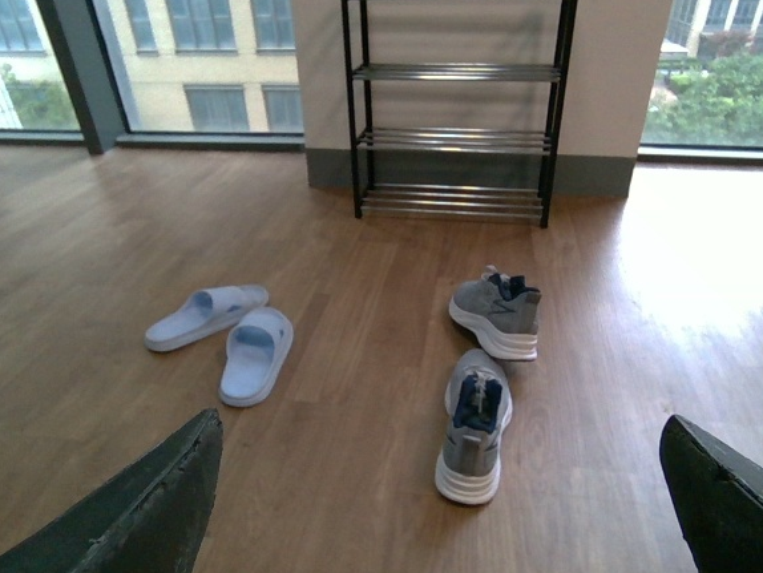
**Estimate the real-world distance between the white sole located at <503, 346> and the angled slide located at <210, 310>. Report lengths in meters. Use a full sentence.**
The segment joining the white sole located at <503, 346> and the angled slide located at <210, 310> has a length of 0.531 m.

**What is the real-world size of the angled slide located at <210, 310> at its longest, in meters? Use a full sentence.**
The estimated length of the angled slide located at <210, 310> is 0.230 m.

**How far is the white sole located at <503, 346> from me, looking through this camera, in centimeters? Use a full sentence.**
The camera is separated from the white sole located at <503, 346> by 87.0 cm.

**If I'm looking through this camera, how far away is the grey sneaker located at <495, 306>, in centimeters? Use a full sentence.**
Looking through the camera, the grey sneaker located at <495, 306> is about 90.8 cm away.

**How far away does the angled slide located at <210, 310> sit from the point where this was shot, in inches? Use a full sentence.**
The camera sees the angled slide located at <210, 310> at a depth of 38.3 in.

